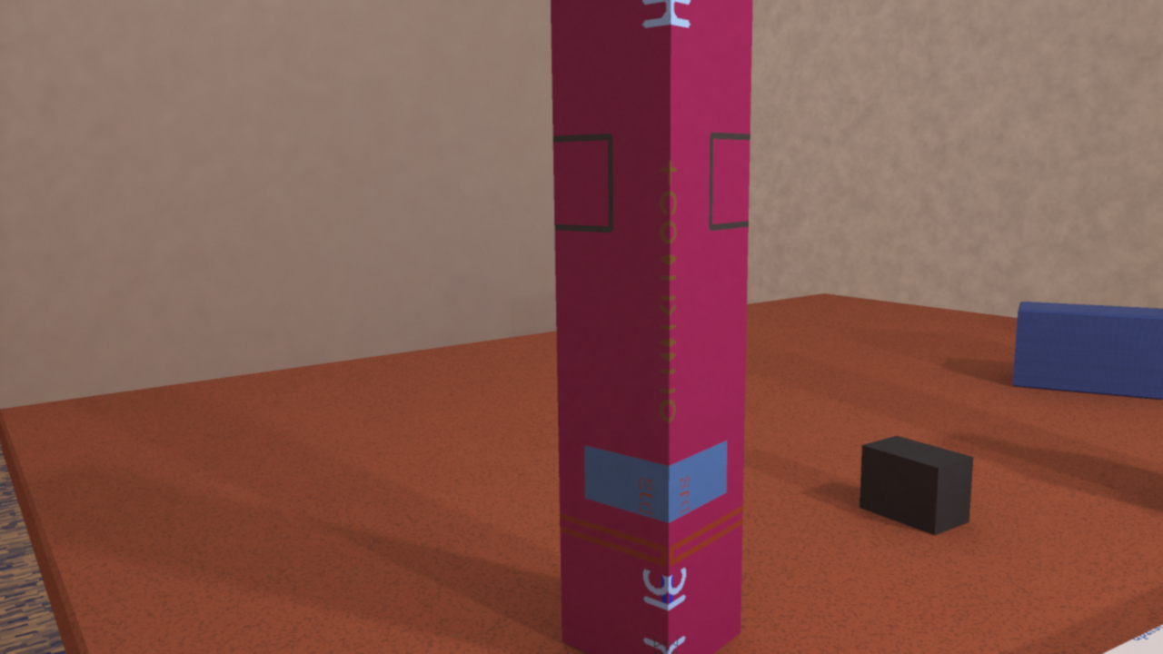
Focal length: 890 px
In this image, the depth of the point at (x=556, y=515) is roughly 39cm.
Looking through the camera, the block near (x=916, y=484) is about 37cm away.
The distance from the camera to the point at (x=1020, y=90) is 299cm.
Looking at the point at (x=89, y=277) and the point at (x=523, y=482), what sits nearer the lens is the point at (x=523, y=482).
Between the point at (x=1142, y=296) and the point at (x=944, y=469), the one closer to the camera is the point at (x=944, y=469).
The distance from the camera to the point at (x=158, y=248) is 294cm.
